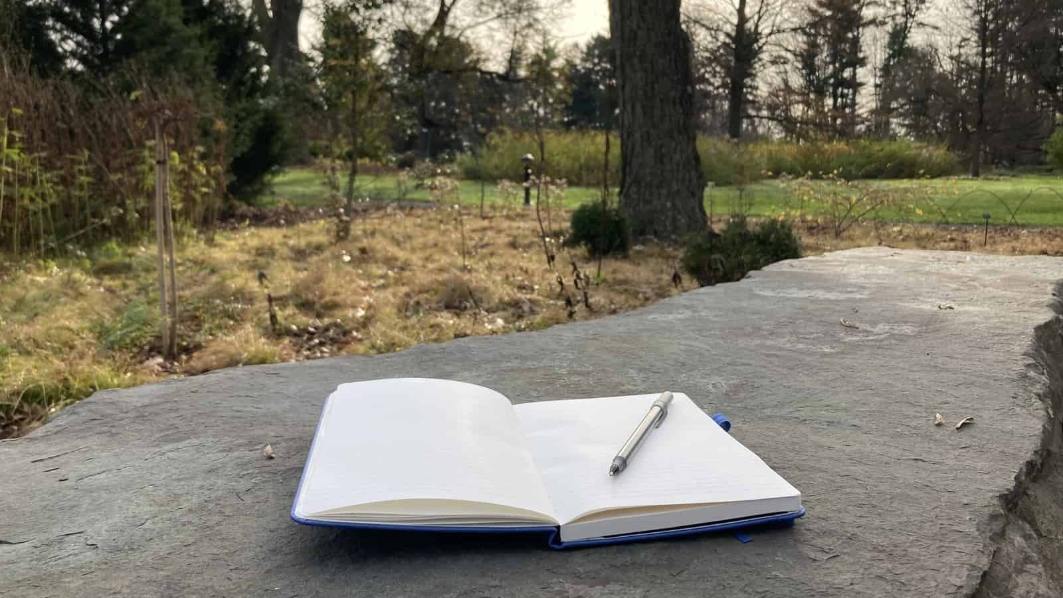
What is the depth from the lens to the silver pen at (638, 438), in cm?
129.3
